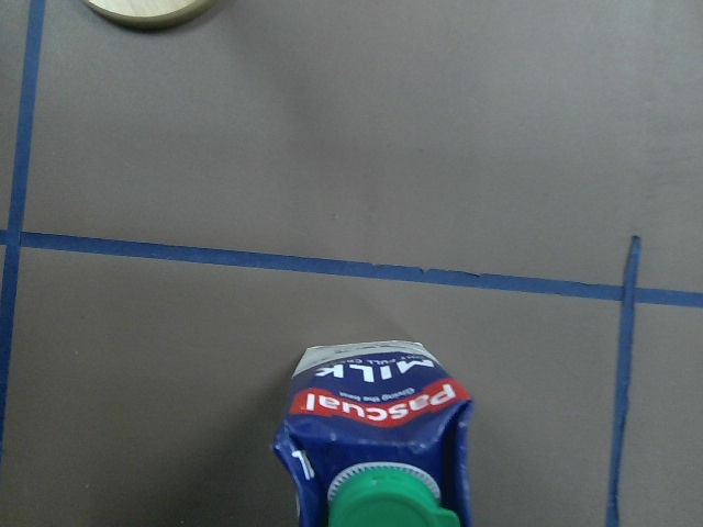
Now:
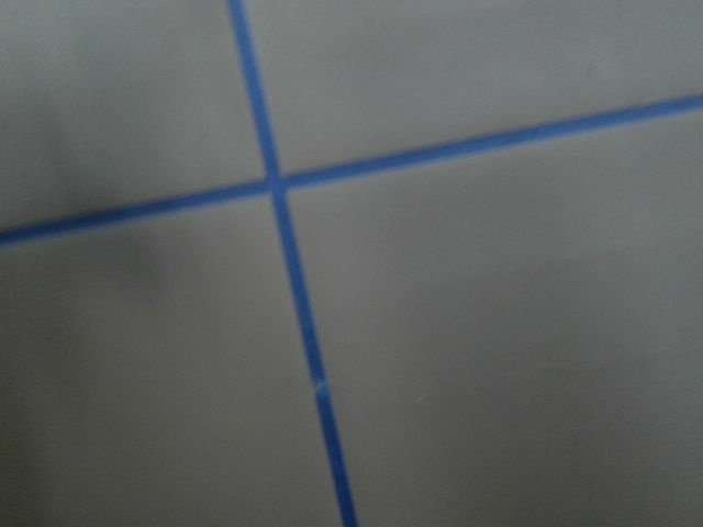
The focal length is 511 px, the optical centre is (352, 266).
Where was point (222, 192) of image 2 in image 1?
out of view
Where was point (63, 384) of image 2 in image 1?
out of view
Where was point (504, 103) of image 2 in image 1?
[266, 211]
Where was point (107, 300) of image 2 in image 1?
out of view
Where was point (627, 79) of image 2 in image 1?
[385, 223]
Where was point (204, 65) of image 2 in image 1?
out of view
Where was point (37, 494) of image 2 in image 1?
out of view
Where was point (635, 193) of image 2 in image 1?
[363, 330]
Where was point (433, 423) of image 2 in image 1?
[111, 495]
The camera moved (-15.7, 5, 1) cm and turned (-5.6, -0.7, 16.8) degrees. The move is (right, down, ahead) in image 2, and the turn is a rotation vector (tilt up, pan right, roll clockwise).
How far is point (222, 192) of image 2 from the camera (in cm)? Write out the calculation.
In image 1: out of view, so can't triangulate
Depth by eye ≈ 31.9 cm
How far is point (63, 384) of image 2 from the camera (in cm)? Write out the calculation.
In image 1: out of view, so can't triangulate
Depth by eye ≈ 32.8 cm
